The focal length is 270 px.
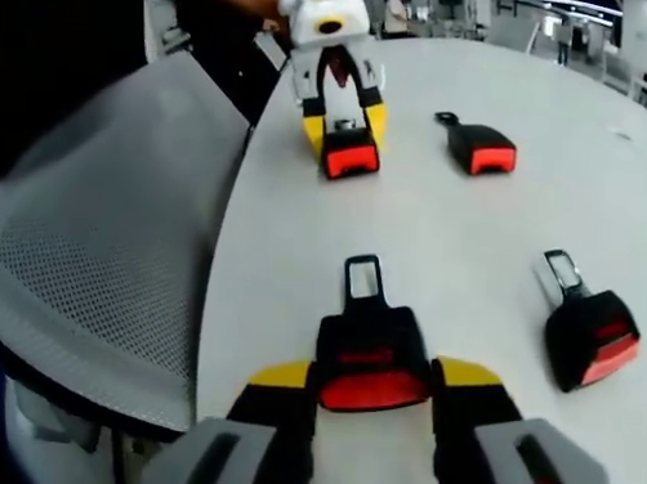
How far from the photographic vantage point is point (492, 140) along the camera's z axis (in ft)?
0.628

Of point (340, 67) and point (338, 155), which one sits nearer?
point (338, 155)

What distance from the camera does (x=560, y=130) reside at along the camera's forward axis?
24.9cm

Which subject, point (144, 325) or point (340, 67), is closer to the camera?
point (144, 325)

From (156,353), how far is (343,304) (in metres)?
0.127

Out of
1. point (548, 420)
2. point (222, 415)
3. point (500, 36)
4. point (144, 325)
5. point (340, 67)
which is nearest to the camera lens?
point (548, 420)

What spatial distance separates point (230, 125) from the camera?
380 mm

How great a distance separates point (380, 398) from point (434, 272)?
0.286ft

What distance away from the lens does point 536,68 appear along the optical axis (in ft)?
1.748

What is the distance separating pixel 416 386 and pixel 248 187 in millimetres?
248

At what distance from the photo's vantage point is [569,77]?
471 millimetres

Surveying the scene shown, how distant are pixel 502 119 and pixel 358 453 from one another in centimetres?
40.1

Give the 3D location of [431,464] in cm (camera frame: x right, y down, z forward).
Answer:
(4.3, 10.1, 8.5)

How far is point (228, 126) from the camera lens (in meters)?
0.377

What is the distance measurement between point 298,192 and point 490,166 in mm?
175

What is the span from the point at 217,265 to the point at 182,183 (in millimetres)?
114

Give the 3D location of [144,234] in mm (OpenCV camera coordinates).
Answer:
(-145, -6, 186)

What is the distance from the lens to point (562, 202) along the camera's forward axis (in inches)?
6.55

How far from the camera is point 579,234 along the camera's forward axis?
5.55 inches

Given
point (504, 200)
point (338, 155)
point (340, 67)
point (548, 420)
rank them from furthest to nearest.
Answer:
point (340, 67), point (338, 155), point (504, 200), point (548, 420)

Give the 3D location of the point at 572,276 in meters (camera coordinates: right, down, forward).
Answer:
(0.161, 0.023, 0.122)

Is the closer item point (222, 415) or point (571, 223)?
point (222, 415)

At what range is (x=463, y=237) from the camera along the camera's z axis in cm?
17.0
